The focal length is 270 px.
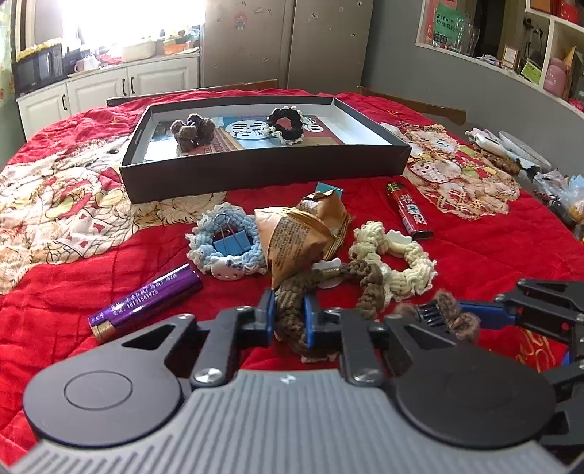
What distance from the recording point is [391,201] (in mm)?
269

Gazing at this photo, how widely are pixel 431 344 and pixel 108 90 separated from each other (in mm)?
1905

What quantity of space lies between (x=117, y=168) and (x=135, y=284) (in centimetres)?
18.8

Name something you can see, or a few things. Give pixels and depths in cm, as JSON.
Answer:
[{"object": "dark tray", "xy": [263, 171], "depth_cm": 25.8}, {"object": "cream scrunchie", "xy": [402, 263], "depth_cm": 20.1}, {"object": "light blue scrunchie", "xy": [226, 241], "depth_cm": 19.2}, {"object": "brown knitted scrunchie", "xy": [369, 281], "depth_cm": 16.3}, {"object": "clip", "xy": [445, 306], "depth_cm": 14.4}, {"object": "red lighter", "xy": [409, 212], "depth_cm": 24.6}]

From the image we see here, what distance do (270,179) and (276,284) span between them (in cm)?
13.3

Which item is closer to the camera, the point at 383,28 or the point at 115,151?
the point at 115,151

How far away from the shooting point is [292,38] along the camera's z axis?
1.15 metres

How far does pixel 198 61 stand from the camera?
4.471 ft

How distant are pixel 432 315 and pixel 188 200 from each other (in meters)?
0.22

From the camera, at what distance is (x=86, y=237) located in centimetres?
18.8

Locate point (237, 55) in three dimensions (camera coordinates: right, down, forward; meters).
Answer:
(-0.260, -0.884, 1.136)

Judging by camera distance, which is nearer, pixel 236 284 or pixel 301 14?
pixel 236 284

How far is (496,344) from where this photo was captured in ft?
0.48

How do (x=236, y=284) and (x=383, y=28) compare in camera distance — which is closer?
(x=236, y=284)

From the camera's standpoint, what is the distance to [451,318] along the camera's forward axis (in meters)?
0.14

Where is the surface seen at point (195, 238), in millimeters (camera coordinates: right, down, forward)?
(-67, 5, 186)

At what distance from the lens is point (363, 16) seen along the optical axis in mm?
1142

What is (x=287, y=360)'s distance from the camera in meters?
0.14
